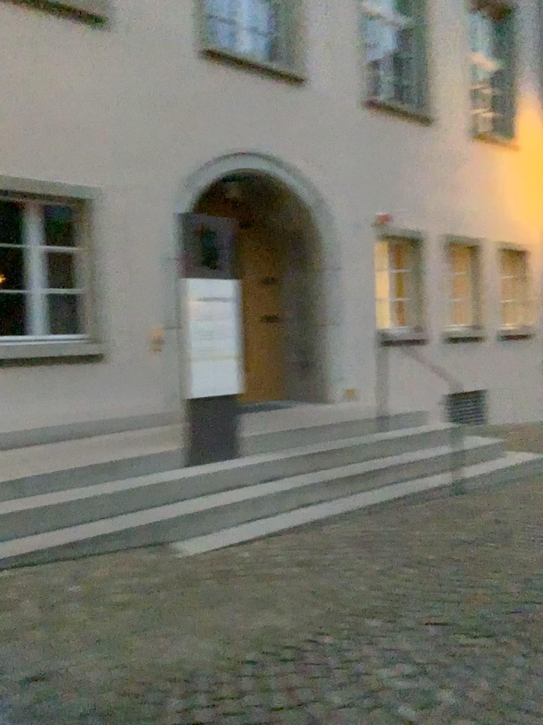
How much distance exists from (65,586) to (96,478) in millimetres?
1199

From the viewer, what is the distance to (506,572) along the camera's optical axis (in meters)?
3.71

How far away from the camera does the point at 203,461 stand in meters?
4.90

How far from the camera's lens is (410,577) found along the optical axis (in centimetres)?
356

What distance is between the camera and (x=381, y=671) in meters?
2.54

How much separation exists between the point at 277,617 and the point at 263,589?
0.34 metres

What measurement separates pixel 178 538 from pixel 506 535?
92.5 inches

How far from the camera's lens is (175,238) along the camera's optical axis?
192 inches

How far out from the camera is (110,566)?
3492 mm

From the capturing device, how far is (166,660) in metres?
2.55

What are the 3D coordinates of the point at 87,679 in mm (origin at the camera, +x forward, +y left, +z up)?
(2361, 713, -1268)

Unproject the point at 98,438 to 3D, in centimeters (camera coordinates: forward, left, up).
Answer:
(463, 131, -65)

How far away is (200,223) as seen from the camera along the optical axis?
491 centimetres

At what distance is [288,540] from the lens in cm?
411

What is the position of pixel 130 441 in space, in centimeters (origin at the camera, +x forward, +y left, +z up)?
(466, 108, -67)

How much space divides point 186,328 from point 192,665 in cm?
274

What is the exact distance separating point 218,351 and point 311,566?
6.50 feet

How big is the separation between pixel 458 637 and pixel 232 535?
1706mm
